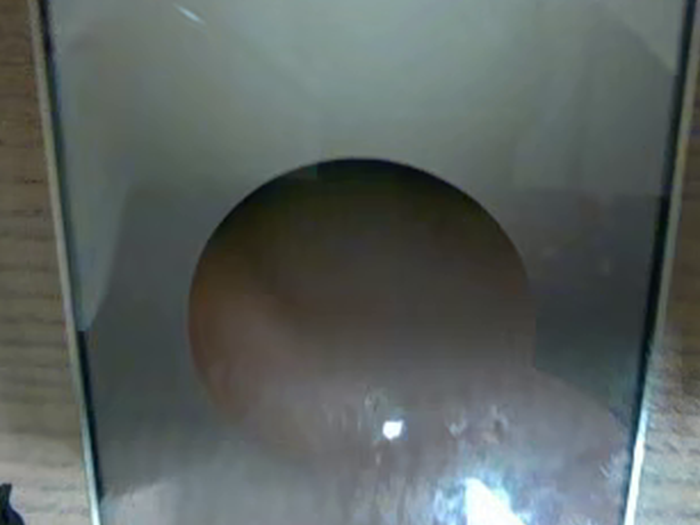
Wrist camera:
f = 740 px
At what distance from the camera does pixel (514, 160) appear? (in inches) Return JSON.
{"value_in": 3.5}
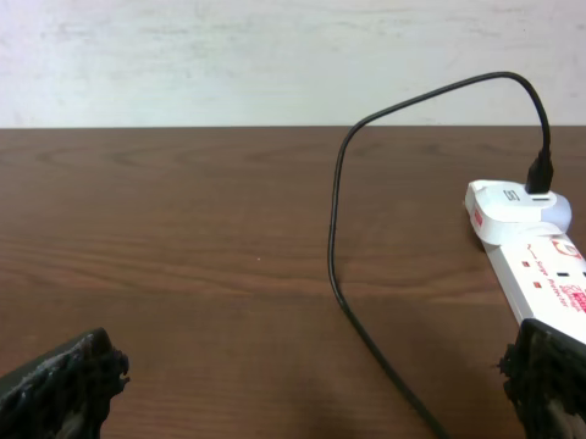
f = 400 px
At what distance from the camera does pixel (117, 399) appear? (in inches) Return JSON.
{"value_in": 10.1}
